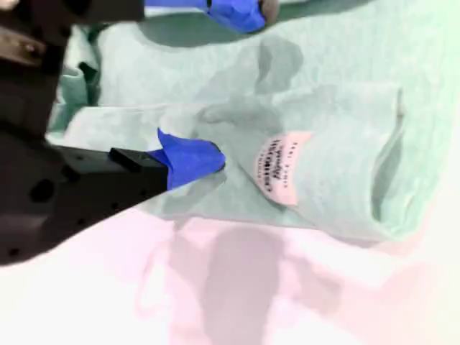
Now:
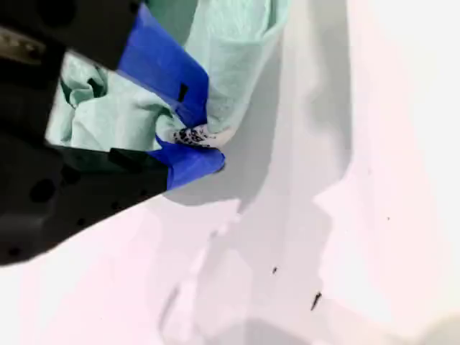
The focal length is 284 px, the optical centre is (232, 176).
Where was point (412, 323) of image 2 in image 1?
out of view
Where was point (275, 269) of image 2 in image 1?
out of view
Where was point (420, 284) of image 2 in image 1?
out of view
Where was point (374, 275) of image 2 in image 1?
out of view
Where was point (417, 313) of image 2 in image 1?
out of view
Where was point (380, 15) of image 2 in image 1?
out of view
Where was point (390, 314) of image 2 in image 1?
out of view
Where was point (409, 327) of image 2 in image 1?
out of view
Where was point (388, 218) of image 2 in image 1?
out of view
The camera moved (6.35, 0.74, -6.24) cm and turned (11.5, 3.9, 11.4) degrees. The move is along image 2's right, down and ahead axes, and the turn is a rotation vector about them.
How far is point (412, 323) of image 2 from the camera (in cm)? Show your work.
Same point in image 1: out of view, so can't triangulate
Depth by eye ~ 7.8 cm
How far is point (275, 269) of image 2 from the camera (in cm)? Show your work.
Same point in image 1: out of view, so can't triangulate
Depth by eye ~ 10.3 cm
